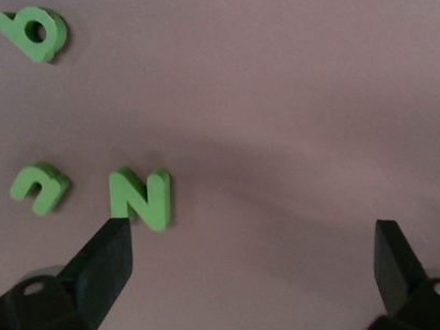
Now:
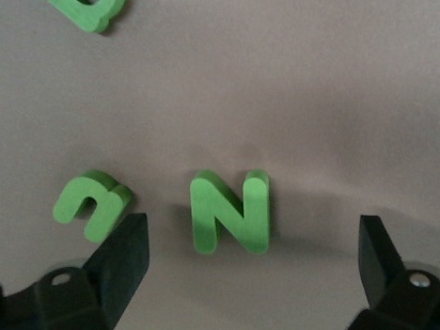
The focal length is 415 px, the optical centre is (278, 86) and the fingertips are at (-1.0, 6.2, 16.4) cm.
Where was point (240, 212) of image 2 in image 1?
[145, 200]
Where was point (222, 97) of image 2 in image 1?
[137, 114]
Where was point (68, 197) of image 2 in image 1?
[21, 181]
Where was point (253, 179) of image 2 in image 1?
[155, 177]
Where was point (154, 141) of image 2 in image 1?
[86, 143]
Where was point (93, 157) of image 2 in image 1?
[41, 152]
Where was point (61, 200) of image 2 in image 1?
[16, 183]
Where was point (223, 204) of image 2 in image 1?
[133, 193]
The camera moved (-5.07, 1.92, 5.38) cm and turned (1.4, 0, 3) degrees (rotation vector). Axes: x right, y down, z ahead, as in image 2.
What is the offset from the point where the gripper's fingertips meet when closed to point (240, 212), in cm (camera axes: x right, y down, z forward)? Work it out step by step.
In image 1: (145, 200)
Lens distortion: small
With the camera's turn undone = (145, 200) rotated by (-1.4, 0, -3) degrees = (150, 218)
Disparity in x = 150 - 240 = -90 px
Pixels from centre = 150 - 278 = -128 px
Depth = (focal length * move right - pixels from centre * move ahead) / disparity = (415 * (-5.07) - (-128) * 5.38) / (-90) = (-2104.05 - (-688.64)) / (-90) = -1415.41 / (-90) = 15.7 cm
Right of the camera = (x - centre x) * depth / focal length = (240 - 278) * 15.7 / 415 = -1.4 cm
Down from the camera = (y - centre y) * depth / focal length = (212 - 86) * 15.7 / 415 = 4.8 cm
From the fingertips = (right, down, depth) - fingertips = (-1.4, 4.8, 15.7) - (-1.0, 6.2, 16.4) = (-0.4, -1.4, -0.7) cm
If I closed now, would that point be between the fingertips? maybe
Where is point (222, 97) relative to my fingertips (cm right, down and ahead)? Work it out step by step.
In image 1: (137, 114)
Lens distortion: small
With the camera's turn undone = (137, 114) rotated by (-1.4, 0, -3) degrees = (139, 132)
Disparity in x = 139 - 222 = -83 px
Pixels from centre = 139 - 278 = -139 px
Depth = (focal length * move right - pixels from centre * move ahead) / disparity = (415 * (-5.07) - (-139) * 5.38) / (-83) = (-2104.05 - (-747.82)) / (-83) = -1356.23 / (-83) = 16.3 cm
Right of the camera = (x - centre x) * depth / focal length = (222 - 278) * 16.3 / 415 = -2.2 cm
Down from the camera = (y - centre y) * depth / focal length = (97 - 86) * 16.3 / 415 = 0.4 cm
From the fingertips = (right, down, depth) - fingertips = (-2.2, 0.4, 16.3) - (-1.0, 6.2, 16.4) = (-1.2, -5.8, -0.1) cm
If I closed now, would that point be between the fingertips? no
